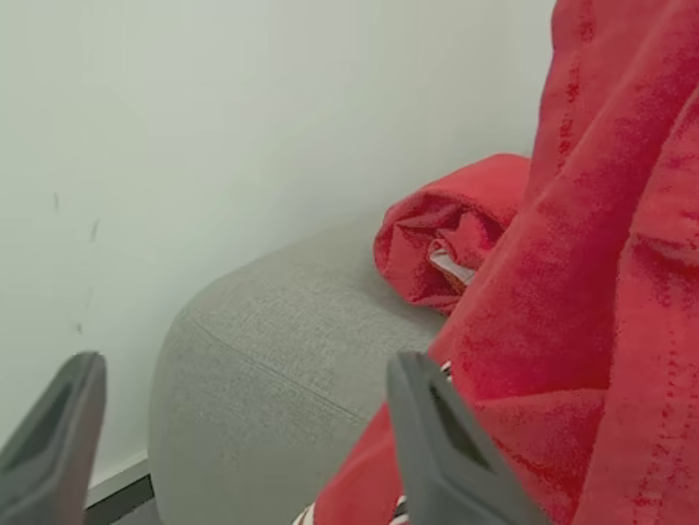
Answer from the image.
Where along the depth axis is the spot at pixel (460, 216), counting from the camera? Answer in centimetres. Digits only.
50.6
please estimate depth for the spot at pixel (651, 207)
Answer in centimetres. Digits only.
18.6
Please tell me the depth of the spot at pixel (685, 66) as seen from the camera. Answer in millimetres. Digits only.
198
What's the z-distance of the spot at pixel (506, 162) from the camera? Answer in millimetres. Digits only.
548
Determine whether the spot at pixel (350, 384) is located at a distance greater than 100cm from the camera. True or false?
false
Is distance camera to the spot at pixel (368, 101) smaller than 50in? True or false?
true
